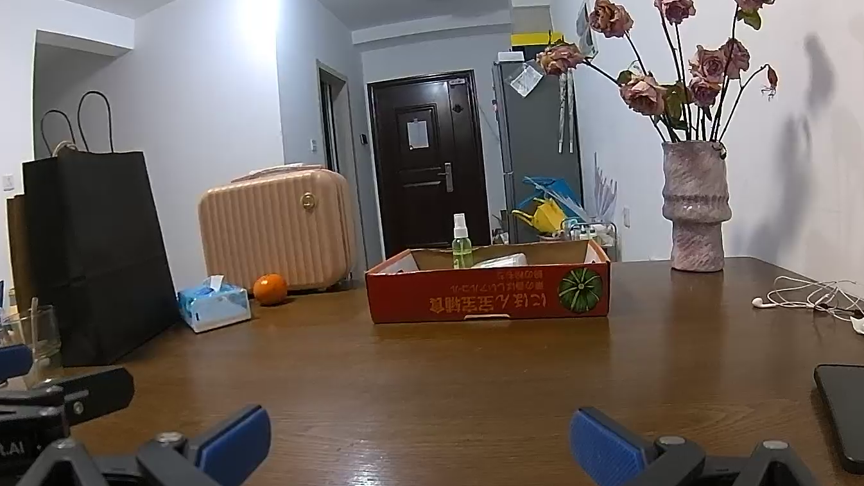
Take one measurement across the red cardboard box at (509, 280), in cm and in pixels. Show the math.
Physical size ~ 32.7 cm
Edges: (366, 285), (610, 277)
Apparent size = sqrt((610 - 366)**2 + (285 - 277)**2) = 244 px
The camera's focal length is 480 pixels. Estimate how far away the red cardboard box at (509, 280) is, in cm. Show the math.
Distance from the camera = focal length * physical size / apparent size = 480 * 32.7 / 244 = 64.3 cm
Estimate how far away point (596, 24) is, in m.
0.662
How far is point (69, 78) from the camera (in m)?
3.121
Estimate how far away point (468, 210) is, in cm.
517.9
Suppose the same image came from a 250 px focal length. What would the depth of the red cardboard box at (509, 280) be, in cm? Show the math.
Distance from the camera = focal length * physical size / apparent size = 250 * 32.7 / 244 = 33.5 cm
